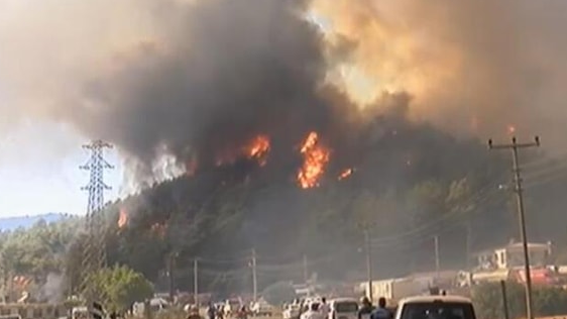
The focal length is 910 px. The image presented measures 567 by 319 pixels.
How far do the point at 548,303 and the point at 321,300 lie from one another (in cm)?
1749

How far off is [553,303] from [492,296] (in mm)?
3933

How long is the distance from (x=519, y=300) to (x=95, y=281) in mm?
33838

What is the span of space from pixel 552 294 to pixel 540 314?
89.9 inches

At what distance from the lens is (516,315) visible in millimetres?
60273

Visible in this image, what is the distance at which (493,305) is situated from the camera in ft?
201

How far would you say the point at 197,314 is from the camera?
48.3 m

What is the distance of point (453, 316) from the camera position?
1777 cm

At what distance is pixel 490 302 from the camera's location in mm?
61811

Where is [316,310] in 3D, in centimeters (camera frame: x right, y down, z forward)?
(161, 741, 4488)

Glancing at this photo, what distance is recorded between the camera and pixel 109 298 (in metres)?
74.9

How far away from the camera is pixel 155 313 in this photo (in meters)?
70.6

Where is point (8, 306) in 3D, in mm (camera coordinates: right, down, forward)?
(-23970, 12800, 79149)

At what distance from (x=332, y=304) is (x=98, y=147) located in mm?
28644

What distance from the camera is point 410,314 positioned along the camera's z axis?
18.0 meters

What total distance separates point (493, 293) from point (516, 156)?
550 inches

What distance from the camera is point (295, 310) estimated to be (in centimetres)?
7852

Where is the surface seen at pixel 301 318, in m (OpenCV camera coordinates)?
(1.26, 11.39, 65.46)
